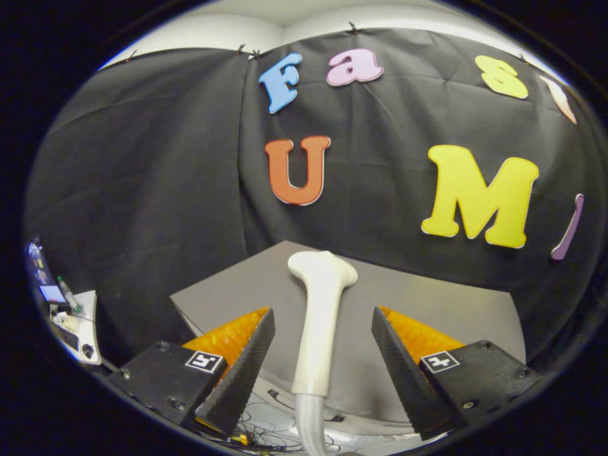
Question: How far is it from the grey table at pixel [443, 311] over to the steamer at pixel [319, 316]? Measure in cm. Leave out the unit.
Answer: 19.7

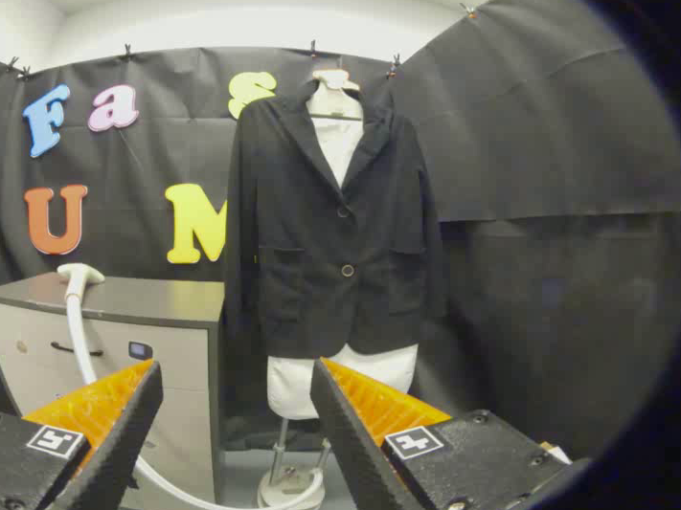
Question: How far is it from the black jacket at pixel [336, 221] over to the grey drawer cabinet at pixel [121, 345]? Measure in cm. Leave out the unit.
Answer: 47.5

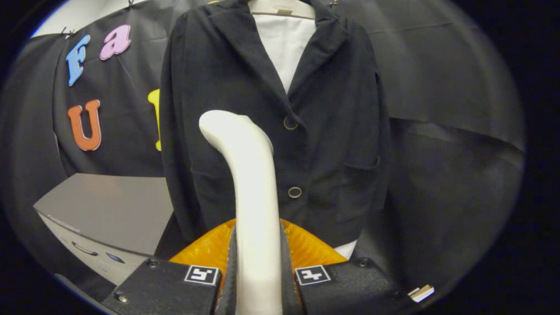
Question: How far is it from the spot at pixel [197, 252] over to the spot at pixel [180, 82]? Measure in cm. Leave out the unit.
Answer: 26.4

